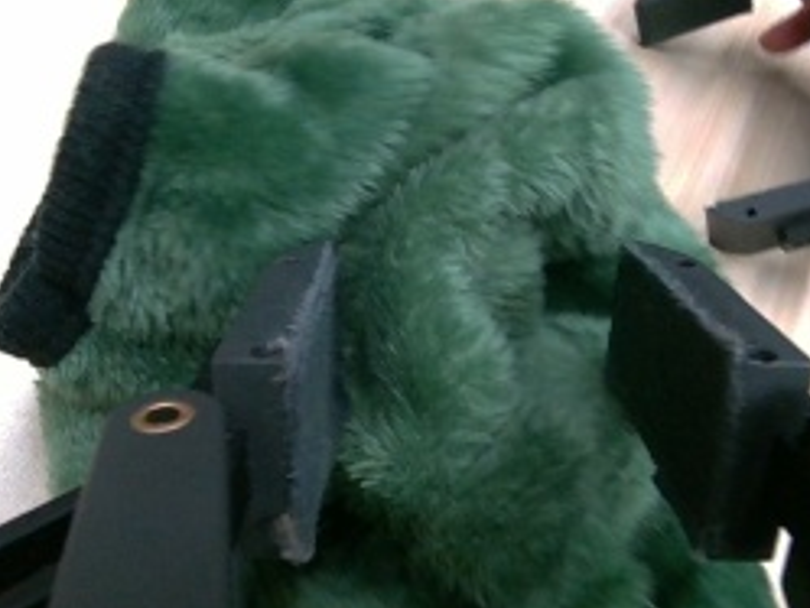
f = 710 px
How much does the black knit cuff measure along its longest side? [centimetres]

4.6

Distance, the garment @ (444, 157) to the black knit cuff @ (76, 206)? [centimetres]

5.2

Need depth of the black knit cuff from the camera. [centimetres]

9.5

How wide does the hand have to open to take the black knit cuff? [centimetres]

1.0

